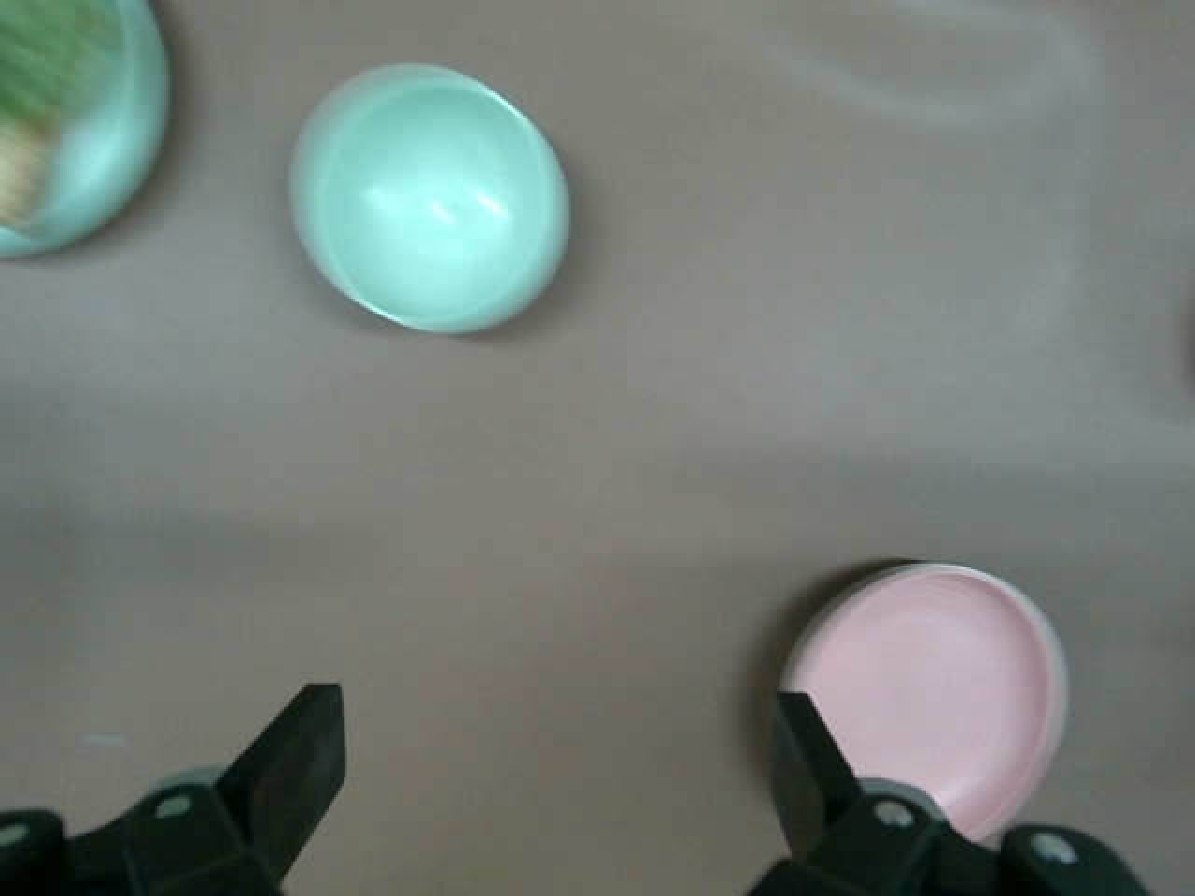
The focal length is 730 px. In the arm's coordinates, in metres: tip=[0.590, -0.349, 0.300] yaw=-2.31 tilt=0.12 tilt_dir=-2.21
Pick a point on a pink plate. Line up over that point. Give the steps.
Pink plate: pixel (930, 671)
Going straight down, the gripper lands at: (531, 518)
Offset right in the image: about 0.268 m
Offset up in the image: about -0.114 m
Image right, in the arm's axes = (cos(yaw), sin(yaw)) = (cos(-2.31), sin(-2.31)) = (-0.674, -0.739)
Image up, in the arm's axes = (-sin(yaw), cos(yaw)) = (0.739, -0.674)
Move = offset right * image right + offset up * image up = 0.268 * (-0.674, -0.739) + (-0.114) * (0.739, -0.674) = (-0.265, -0.121) m
Goal = tip + move = (0.590, -0.349) + (-0.265, -0.121) = (0.325, -0.470) m
Distance to move = sqrt((-0.265)^2 + (-0.121)^2) = 0.291 m
Lined up already (within 0.02 m)? 0.291 >= 0.02, so no
